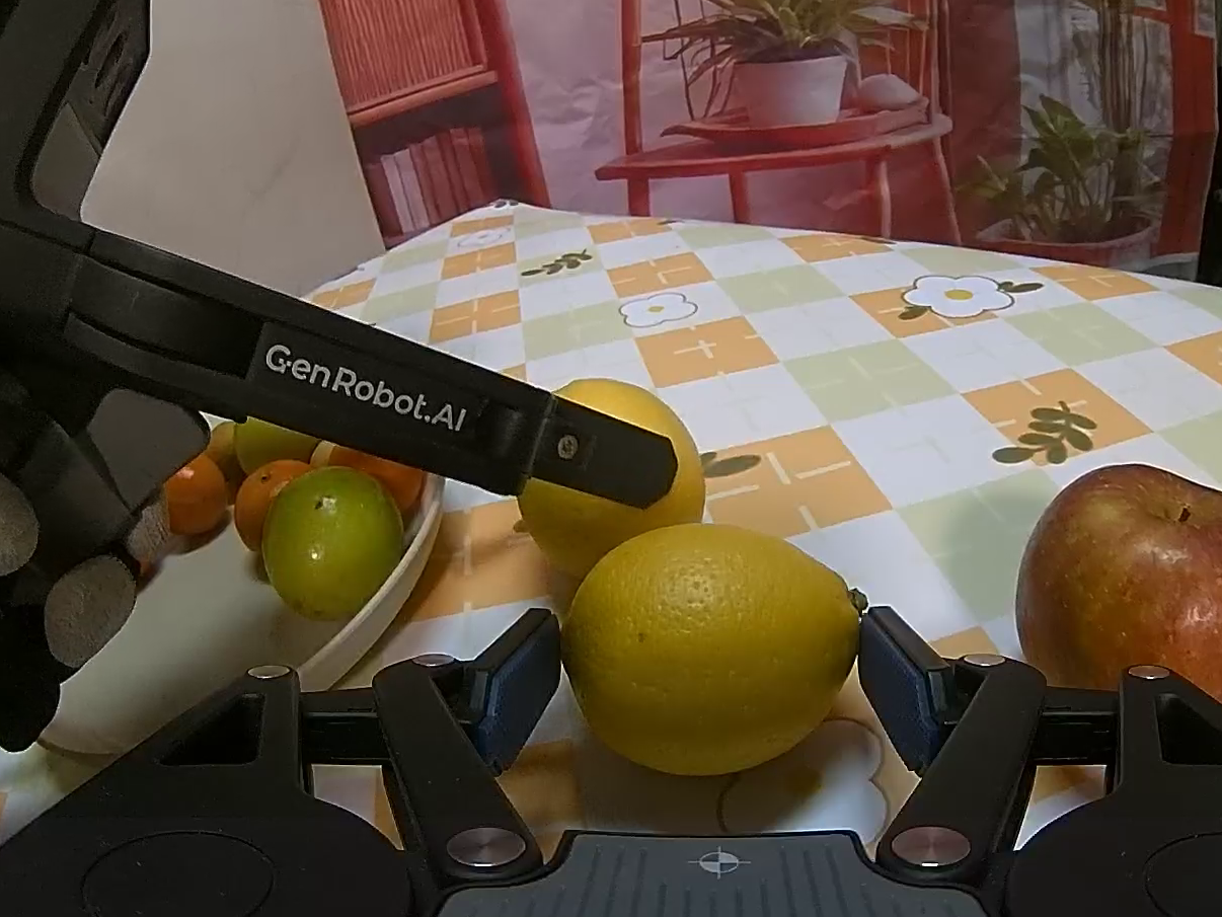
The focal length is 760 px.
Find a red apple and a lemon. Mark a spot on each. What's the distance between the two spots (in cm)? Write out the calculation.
Red apple: pixel (1147, 564), depth ~ 12.6 cm
Lemon: pixel (707, 642), depth ~ 11.9 cm
Difference in the image plane ~ 8.4 cm
Depth difference = 12.6 - 11.9 = 0.7 cm
Total distance = sqrt(difference in the image plane**2 + depth difference**2) = sqrt(8.4**2 + 0.7**2) = 8.4 cm
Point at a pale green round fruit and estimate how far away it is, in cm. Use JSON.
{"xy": [330, 546], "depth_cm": 19.7}
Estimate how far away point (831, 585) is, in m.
0.132
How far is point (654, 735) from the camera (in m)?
0.121
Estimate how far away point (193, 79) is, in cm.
89.4
